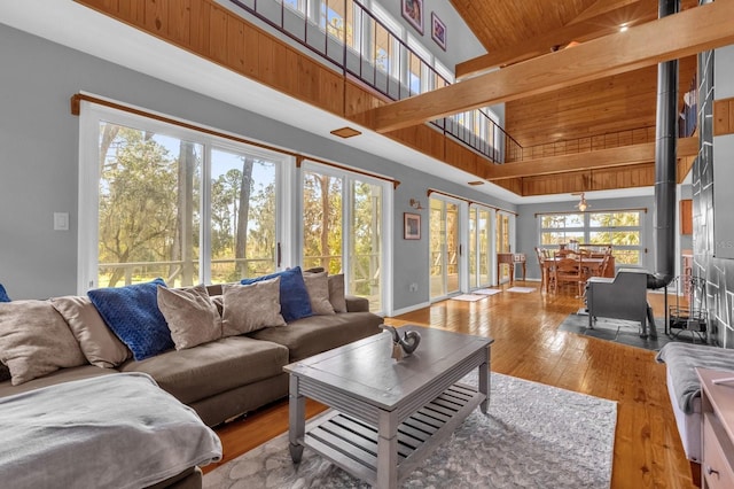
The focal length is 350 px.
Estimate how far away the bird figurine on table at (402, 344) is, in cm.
196.6
